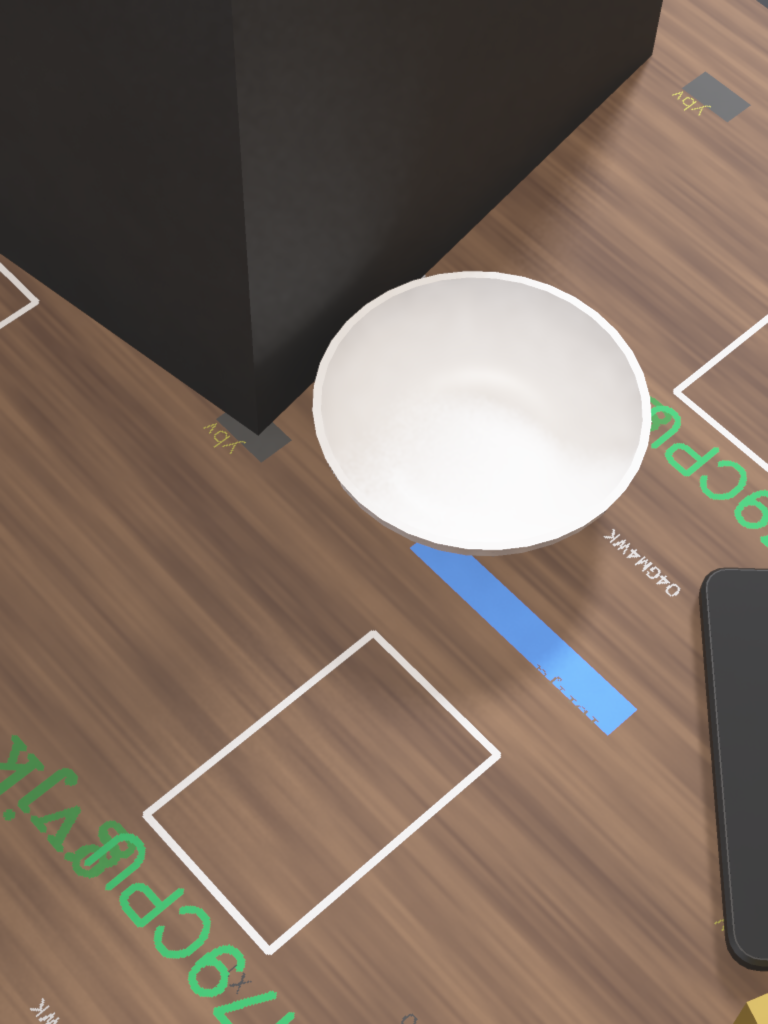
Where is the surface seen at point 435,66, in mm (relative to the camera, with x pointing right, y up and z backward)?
(18, 154, -640)

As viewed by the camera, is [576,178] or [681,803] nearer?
[681,803]

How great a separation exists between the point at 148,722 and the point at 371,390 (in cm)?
15.3

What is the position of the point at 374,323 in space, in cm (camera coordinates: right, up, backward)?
(-0.4, 7.0, -69.3)

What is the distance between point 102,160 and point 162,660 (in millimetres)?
173

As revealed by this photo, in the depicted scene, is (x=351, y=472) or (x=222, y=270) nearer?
(x=222, y=270)

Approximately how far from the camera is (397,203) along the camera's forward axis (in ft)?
2.23

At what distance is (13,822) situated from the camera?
614 millimetres

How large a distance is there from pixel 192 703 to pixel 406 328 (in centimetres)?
16.7

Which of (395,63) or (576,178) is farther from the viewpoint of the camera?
(576,178)

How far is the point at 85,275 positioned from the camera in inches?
27.59

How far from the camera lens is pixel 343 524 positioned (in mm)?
677

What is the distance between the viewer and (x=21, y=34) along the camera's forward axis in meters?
0.60

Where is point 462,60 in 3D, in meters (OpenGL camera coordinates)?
(0.028, 0.159, -0.655)

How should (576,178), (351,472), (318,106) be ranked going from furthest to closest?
(576,178)
(351,472)
(318,106)

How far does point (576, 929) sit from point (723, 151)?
1.137 ft

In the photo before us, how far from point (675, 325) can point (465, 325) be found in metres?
0.09

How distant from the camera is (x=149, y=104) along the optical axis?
0.58m

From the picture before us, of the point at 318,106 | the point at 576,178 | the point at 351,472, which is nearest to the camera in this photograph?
the point at 318,106

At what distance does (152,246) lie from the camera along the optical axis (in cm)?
64.8

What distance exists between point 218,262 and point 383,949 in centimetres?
23.3

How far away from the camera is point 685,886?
0.61 m

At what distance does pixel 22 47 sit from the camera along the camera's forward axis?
61.1cm
